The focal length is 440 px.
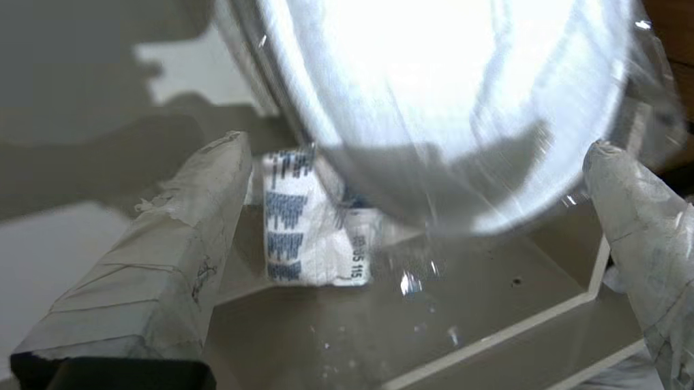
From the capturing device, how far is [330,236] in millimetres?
353

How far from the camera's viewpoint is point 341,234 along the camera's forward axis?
356 millimetres

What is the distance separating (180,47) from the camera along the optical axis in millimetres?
307

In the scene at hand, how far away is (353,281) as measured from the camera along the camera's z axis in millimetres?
415

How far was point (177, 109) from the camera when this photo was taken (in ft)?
1.070

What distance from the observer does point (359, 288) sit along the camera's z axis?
449mm
